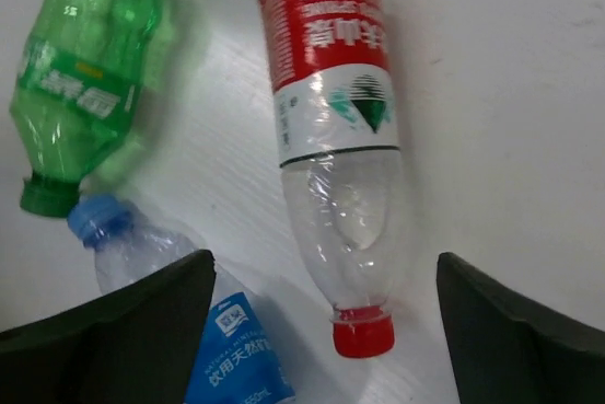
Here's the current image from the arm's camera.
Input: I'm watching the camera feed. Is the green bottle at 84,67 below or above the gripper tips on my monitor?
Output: above
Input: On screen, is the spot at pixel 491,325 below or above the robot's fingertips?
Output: below
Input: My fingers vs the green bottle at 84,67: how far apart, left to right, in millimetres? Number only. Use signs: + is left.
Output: 135
